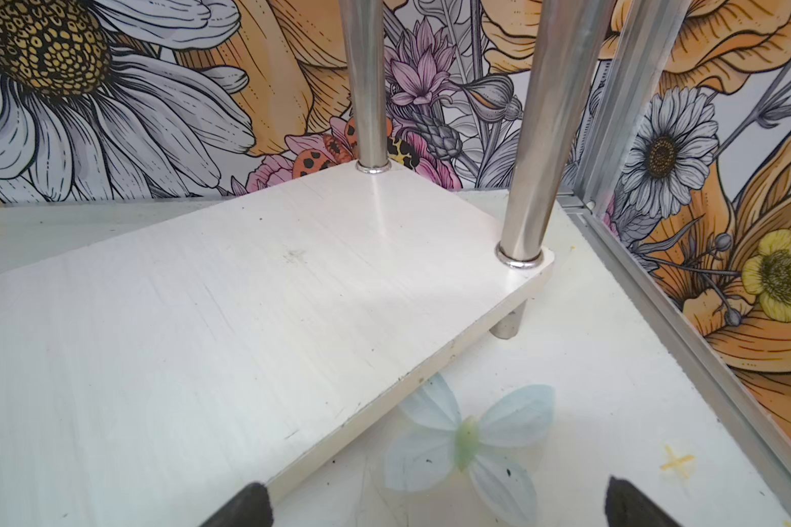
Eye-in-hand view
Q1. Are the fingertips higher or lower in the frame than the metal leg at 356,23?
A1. In the frame, the fingertips appear lower than the metal leg at 356,23.

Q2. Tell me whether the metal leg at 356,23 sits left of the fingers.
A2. yes

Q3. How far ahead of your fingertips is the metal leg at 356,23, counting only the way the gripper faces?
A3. Close to 8.9 inches.

